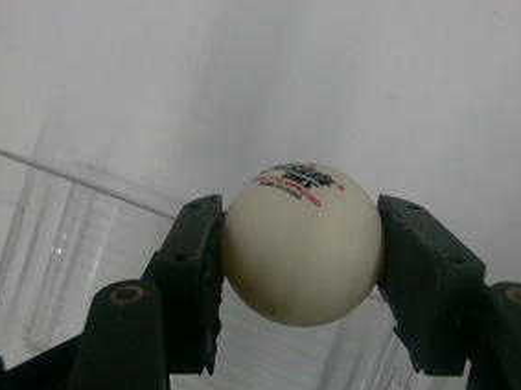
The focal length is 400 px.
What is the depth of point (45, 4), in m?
0.311
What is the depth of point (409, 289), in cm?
7.7
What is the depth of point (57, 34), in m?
0.308
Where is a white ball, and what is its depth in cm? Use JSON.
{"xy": [301, 234], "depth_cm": 7.1}
